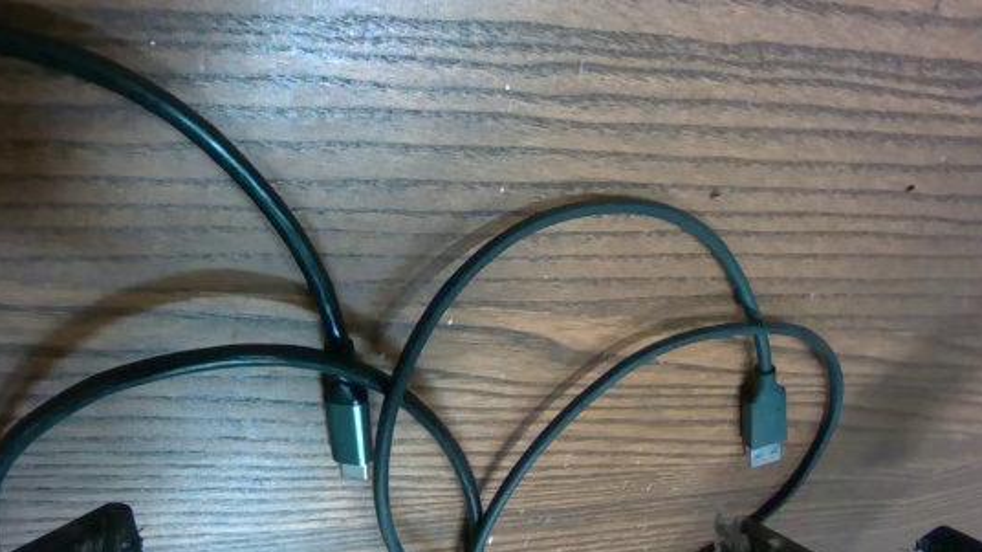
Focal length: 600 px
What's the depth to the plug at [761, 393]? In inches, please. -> 8.1
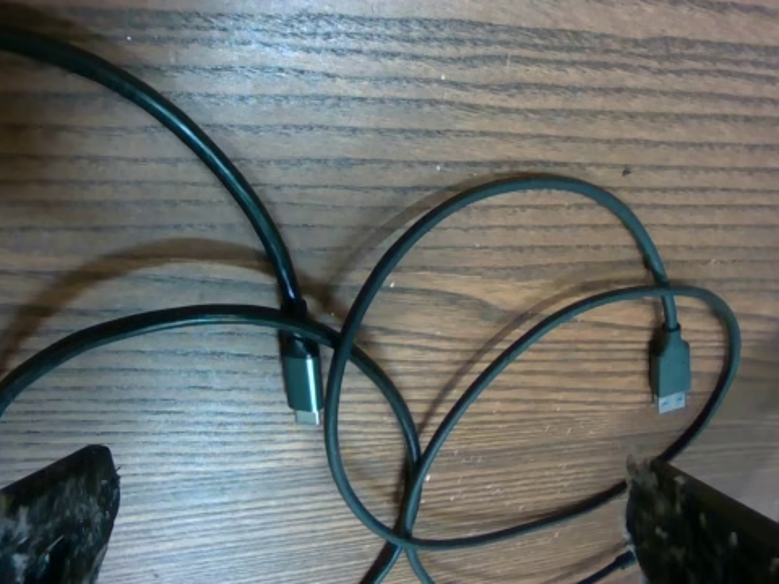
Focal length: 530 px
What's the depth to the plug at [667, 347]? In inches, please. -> 8.1
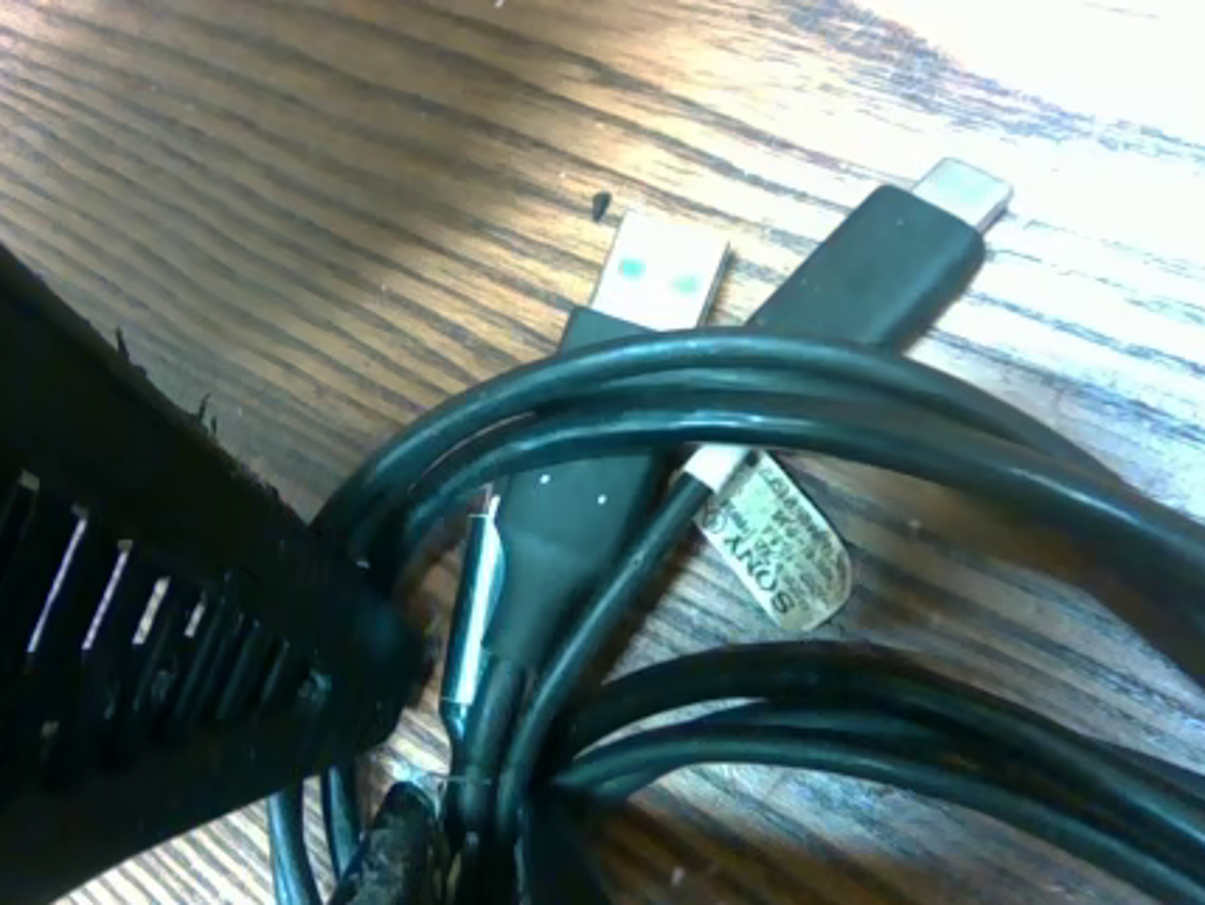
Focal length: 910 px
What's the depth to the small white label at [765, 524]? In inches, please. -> 3.6
